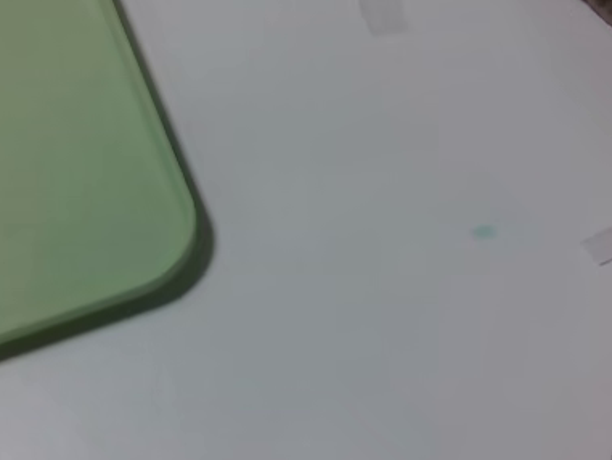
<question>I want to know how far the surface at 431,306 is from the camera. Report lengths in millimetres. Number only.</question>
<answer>394</answer>
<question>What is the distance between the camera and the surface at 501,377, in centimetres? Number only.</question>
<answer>37.8</answer>
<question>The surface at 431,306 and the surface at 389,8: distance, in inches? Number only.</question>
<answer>6.5</answer>
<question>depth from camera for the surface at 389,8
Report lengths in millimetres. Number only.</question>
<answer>483</answer>
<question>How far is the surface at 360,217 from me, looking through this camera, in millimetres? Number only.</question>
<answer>418</answer>
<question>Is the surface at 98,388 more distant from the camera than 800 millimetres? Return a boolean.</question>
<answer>False</answer>
